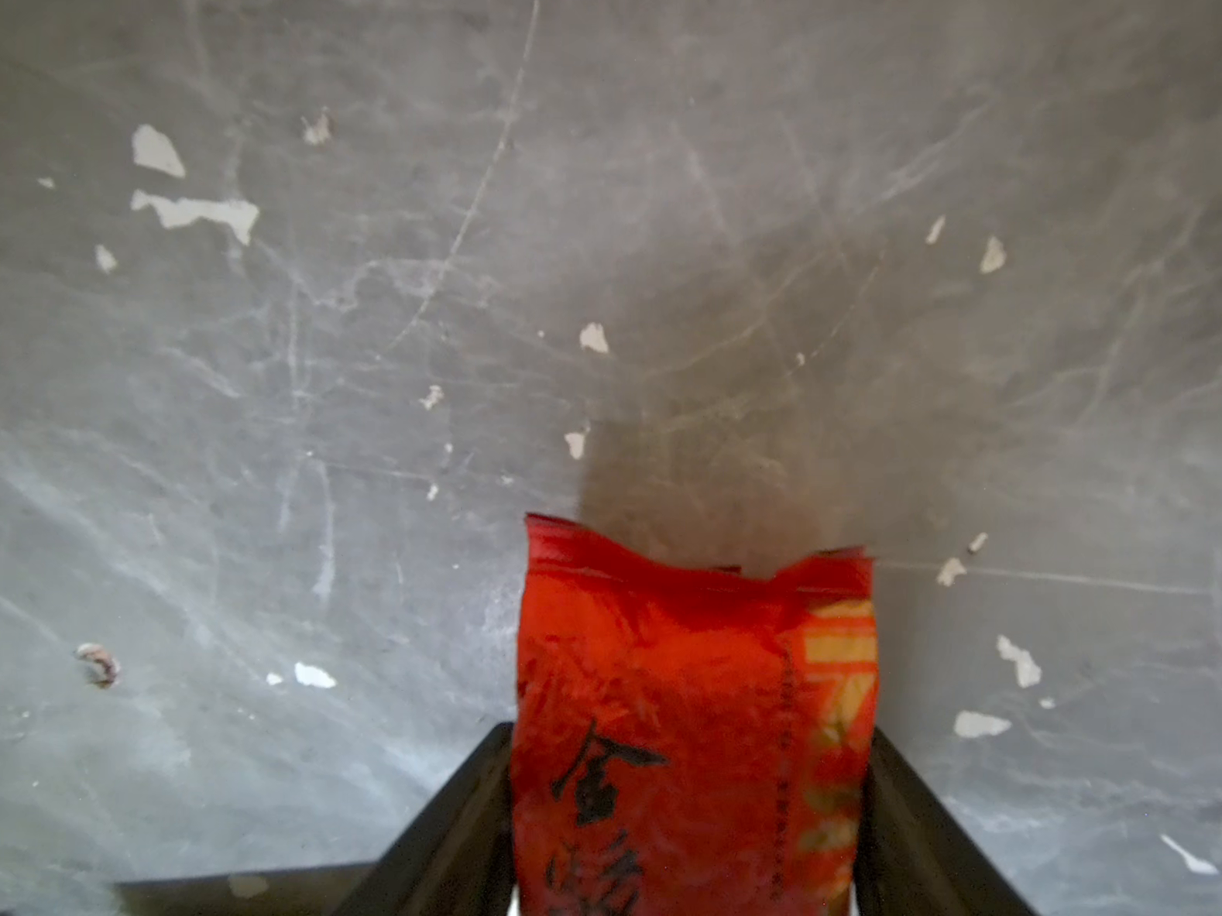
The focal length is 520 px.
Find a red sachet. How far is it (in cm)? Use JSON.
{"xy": [698, 681], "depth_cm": 7.5}
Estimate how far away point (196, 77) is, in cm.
9.0
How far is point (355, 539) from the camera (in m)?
0.105
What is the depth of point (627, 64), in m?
0.084
